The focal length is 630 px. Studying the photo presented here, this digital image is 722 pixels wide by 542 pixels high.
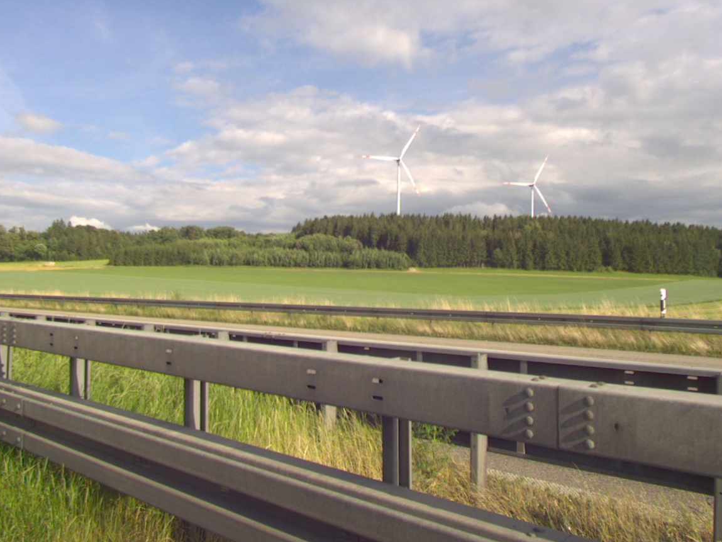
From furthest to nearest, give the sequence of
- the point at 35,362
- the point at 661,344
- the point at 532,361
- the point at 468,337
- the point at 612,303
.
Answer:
the point at 468,337, the point at 612,303, the point at 661,344, the point at 532,361, the point at 35,362

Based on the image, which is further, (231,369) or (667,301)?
(667,301)

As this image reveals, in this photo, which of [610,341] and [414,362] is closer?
[414,362]

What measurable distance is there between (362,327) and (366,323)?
7.5 inches

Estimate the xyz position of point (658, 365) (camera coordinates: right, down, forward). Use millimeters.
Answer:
(5461, 1676, 11771)

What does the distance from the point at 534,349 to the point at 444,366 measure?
371cm

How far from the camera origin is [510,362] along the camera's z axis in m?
12.2

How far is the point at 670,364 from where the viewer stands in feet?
38.9

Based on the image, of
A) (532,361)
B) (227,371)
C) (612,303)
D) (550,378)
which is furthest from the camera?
(612,303)

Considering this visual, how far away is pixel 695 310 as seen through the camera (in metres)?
15.4

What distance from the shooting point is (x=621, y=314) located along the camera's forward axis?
1583cm

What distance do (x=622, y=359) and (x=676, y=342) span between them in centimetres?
241

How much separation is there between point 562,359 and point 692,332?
3748 millimetres

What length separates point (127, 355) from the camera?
44.6 ft

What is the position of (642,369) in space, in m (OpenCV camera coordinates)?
(4.96, 1.69, 11.29)

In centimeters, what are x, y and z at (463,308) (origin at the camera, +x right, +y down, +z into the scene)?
(303, 106, 1885)

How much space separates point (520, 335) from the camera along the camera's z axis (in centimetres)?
1656

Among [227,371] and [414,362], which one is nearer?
[227,371]

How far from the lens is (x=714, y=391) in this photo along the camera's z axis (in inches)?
362

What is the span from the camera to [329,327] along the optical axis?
67.5ft

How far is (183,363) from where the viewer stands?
12.2 meters

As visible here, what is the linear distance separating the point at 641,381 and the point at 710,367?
2250mm

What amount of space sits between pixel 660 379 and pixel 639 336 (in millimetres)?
5353
